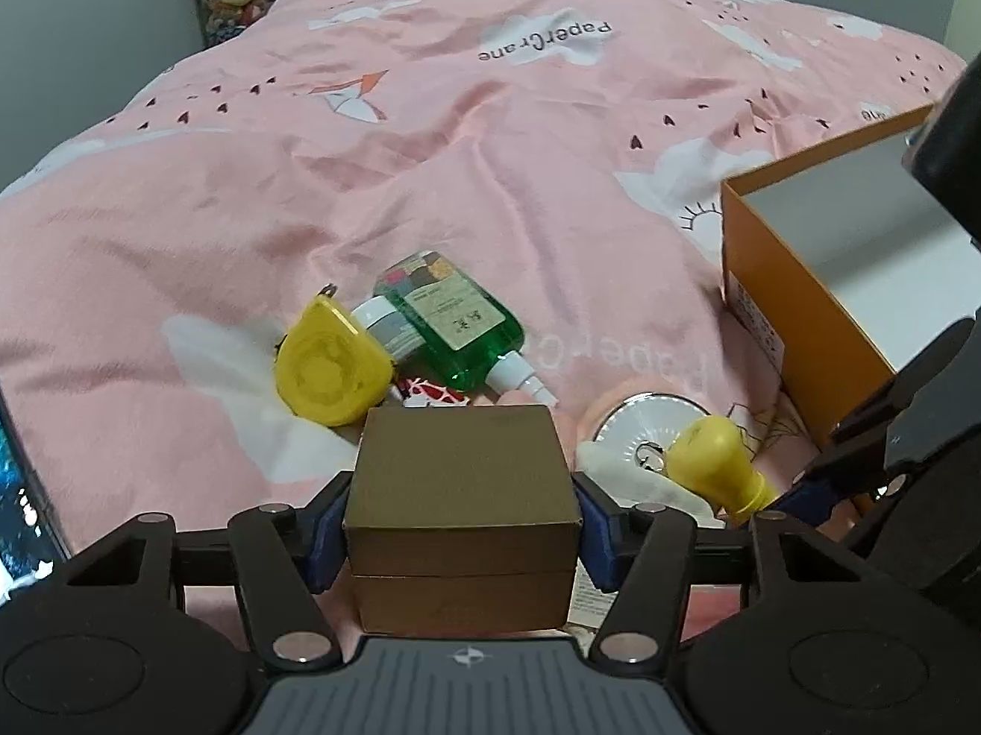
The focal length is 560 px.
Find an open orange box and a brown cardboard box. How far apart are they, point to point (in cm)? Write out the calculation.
Open orange box: pixel (809, 303), depth ≈ 24.1 cm
Brown cardboard box: pixel (462, 474), depth ≈ 13.8 cm
Difference in the image plane ≈ 18.1 cm
Depth difference = 24.1 - 13.8 = 10.3 cm
Distance = √(difference in the image plane² + depth difference²) = √(18.1² + 10.3²) = 20.8 cm
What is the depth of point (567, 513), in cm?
12.4
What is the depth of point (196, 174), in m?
0.27
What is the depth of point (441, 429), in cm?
15.6
